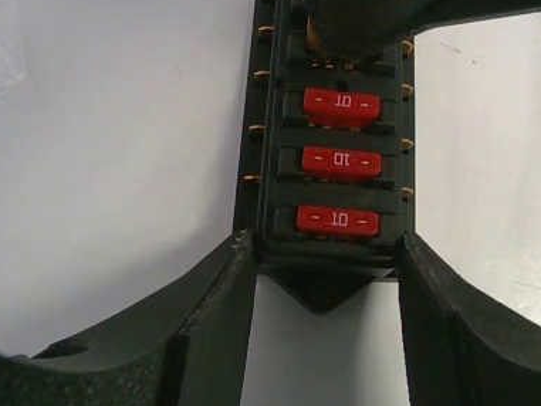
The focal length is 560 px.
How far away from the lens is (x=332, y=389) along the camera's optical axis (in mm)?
157

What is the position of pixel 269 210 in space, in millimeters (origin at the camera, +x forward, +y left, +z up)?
(143, 0, -2)

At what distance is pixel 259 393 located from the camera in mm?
157

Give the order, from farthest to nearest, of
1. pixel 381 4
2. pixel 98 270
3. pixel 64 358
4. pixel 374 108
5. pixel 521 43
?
pixel 521 43, pixel 98 270, pixel 374 108, pixel 381 4, pixel 64 358

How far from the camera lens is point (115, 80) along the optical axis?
0.179 meters

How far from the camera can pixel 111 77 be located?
0.179 metres

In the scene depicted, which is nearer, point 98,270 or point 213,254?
point 213,254

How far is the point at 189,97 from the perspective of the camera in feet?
0.585

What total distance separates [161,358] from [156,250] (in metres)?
0.092

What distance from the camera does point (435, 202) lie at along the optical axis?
171 millimetres

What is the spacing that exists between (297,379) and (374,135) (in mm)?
71

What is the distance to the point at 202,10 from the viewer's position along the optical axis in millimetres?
186

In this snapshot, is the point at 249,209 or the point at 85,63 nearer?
the point at 249,209

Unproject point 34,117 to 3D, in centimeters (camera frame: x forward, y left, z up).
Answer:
(17.5, 7.1, 2.6)

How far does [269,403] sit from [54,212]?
0.082 meters

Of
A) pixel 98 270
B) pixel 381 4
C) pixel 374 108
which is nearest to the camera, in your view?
pixel 381 4

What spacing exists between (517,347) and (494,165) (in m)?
0.112

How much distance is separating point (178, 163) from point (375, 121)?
6.3 centimetres

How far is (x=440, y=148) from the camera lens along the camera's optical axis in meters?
0.175

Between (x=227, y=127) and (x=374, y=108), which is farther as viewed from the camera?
(x=227, y=127)

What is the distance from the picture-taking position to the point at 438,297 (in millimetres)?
101

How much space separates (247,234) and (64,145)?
6.7 cm

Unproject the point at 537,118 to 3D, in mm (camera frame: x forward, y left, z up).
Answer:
(178, -90, 28)
